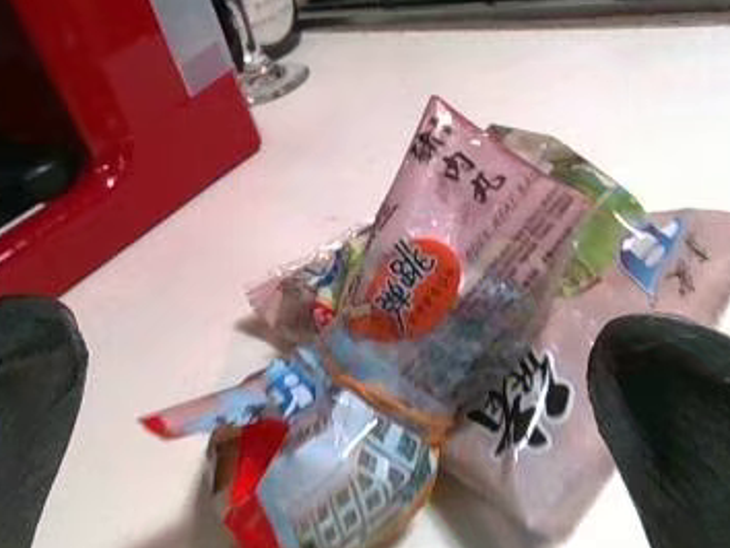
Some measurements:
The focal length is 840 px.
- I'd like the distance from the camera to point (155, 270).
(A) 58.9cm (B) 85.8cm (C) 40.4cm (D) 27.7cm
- C
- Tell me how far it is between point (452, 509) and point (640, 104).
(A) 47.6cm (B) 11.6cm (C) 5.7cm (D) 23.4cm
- D
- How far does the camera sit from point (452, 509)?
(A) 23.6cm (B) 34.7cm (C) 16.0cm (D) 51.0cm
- A
